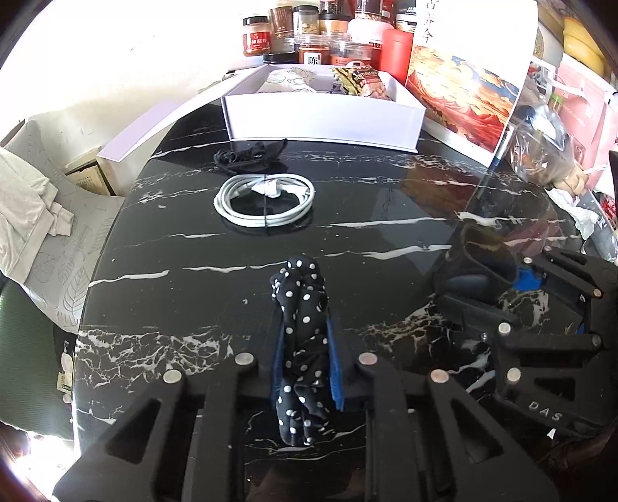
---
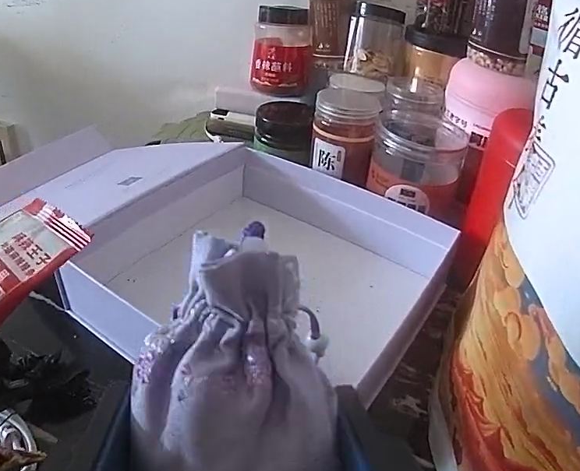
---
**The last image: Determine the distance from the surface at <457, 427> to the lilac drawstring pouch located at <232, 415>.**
21.0cm

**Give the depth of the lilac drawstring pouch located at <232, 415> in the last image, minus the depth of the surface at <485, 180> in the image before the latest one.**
-13.8cm

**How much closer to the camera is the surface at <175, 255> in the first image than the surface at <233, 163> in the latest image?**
30.2cm

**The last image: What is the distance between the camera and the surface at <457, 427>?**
25.3cm

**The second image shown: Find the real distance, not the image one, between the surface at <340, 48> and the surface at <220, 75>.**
20.5cm

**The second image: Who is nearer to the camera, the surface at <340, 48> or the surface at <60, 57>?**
The surface at <340, 48>

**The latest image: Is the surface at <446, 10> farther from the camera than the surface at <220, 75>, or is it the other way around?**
The surface at <220, 75>

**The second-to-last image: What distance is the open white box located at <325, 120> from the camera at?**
23.2cm

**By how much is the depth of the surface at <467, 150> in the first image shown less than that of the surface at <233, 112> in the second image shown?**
34.9cm

